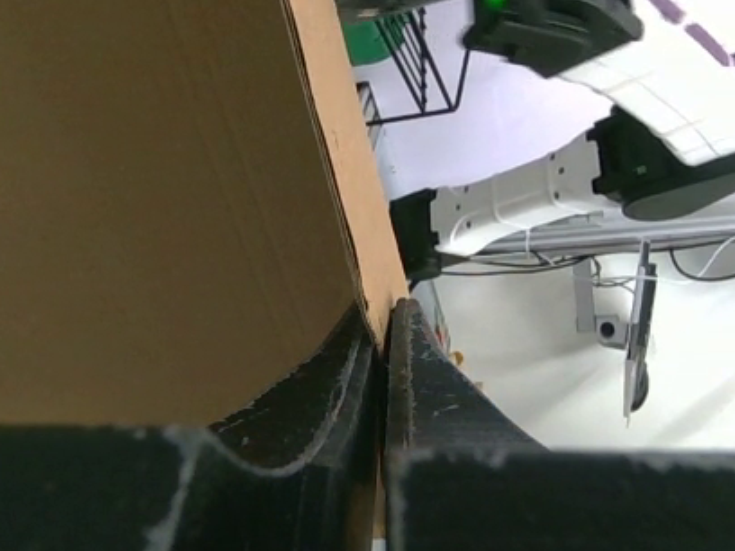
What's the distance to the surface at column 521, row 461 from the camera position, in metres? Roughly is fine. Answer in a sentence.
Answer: Measured from the camera, the surface at column 521, row 461 is 0.03 metres away.
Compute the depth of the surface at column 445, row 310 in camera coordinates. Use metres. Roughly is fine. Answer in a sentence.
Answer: The picture puts the surface at column 445, row 310 at a depth of 1.35 metres.
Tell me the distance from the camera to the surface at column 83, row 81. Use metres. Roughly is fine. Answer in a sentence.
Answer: The camera sees the surface at column 83, row 81 at a depth of 0.14 metres.
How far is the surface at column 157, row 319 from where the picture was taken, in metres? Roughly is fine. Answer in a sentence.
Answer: The surface at column 157, row 319 is at a depth of 0.17 metres.
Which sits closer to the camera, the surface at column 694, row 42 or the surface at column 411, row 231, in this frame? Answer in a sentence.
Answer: Comparing the surface at column 694, row 42 and the surface at column 411, row 231, the smaller distance from the camera belongs to the surface at column 694, row 42.
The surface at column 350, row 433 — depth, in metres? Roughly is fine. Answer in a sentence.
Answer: The surface at column 350, row 433 sits 0.08 metres from the camera.
